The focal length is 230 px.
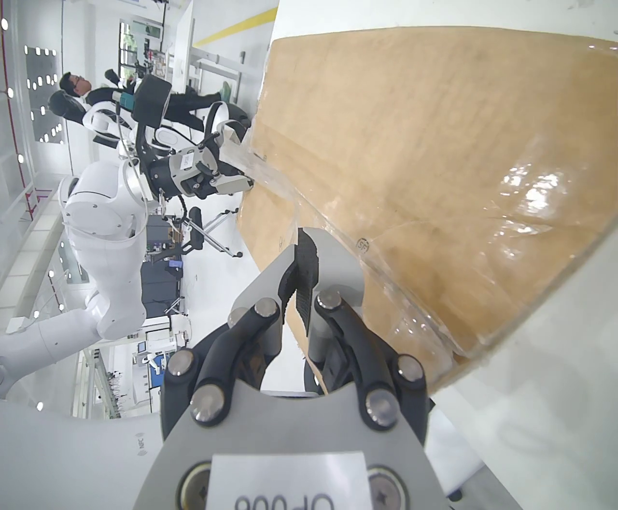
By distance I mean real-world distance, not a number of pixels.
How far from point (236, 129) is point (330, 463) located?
0.404 metres

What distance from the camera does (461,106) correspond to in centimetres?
9.0

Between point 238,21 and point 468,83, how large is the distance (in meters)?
3.288

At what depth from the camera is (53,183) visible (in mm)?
5655

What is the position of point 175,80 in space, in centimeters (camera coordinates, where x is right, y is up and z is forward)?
(-107.6, 143.9, 193.9)

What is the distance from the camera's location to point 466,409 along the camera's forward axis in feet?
0.765

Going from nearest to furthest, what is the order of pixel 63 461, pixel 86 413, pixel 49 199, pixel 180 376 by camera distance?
pixel 180 376, pixel 63 461, pixel 86 413, pixel 49 199

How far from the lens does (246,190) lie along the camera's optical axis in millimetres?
307

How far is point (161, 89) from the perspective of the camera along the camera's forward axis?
0.262m

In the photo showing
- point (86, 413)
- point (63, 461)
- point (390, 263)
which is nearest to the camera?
point (390, 263)

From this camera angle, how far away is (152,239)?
448.2 cm

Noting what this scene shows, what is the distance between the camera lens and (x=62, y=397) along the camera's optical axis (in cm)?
433.1

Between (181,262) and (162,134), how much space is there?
366.4 cm

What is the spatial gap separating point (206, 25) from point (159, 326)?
5926 millimetres

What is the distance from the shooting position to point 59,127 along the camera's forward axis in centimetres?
522.3

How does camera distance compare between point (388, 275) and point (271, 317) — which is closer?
point (271, 317)

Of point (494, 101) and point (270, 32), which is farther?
point (270, 32)

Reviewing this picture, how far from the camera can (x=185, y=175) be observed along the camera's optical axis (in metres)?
0.311

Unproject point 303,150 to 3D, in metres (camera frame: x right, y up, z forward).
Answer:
(0.003, 0.079, 0.192)

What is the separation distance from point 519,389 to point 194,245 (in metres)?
2.409

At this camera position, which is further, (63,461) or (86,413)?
(86,413)

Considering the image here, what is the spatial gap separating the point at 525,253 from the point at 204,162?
13.90 inches

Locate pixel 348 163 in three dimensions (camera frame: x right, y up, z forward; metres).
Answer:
(0.032, 0.053, 0.149)
